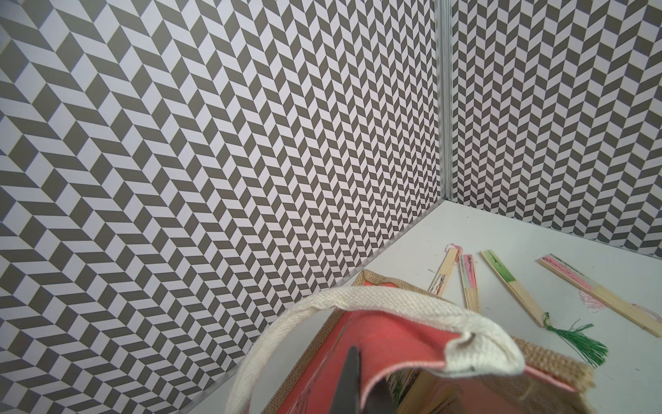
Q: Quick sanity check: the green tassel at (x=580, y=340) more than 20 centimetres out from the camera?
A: yes
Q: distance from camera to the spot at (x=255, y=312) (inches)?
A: 21.0 inches
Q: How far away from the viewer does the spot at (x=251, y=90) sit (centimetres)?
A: 40.6 centimetres
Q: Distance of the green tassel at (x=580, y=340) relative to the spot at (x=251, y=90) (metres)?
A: 0.712 metres
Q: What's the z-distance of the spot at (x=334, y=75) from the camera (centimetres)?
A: 49.6 centimetres
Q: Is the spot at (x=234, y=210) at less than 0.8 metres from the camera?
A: yes
